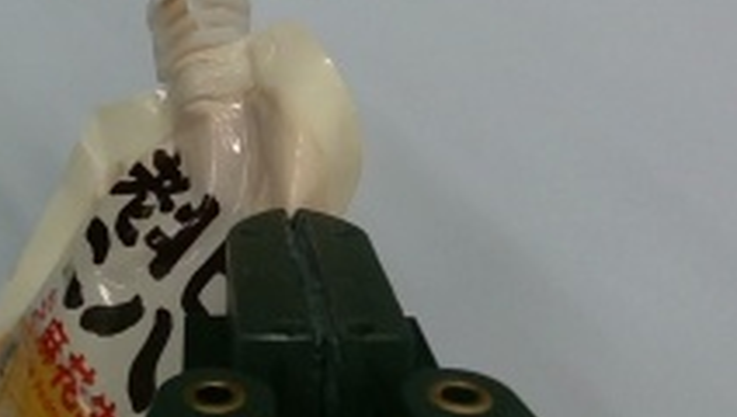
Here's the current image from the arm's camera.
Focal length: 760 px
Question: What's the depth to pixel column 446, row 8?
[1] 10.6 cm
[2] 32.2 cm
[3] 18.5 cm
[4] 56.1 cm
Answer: 2

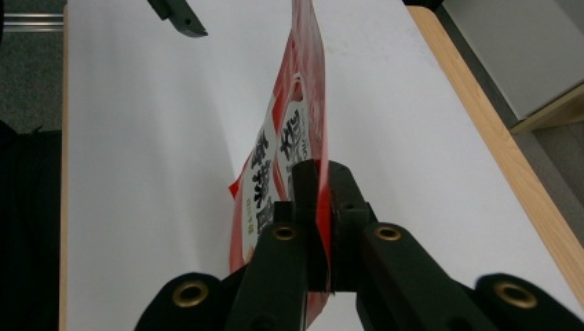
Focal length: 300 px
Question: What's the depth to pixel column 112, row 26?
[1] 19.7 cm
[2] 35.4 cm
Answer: 2

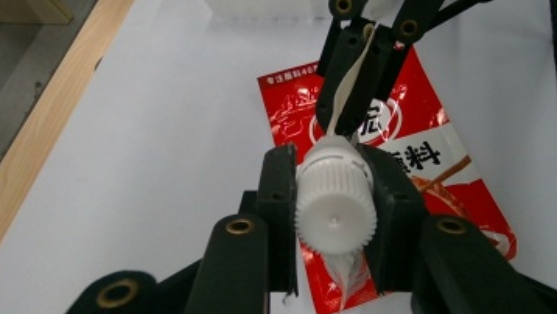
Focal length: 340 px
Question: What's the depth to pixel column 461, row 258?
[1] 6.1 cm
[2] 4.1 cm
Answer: 1

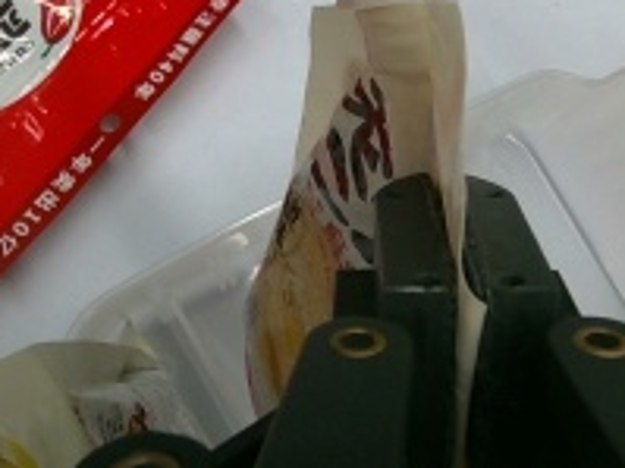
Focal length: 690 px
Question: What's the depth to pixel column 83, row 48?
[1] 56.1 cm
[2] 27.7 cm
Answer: 2

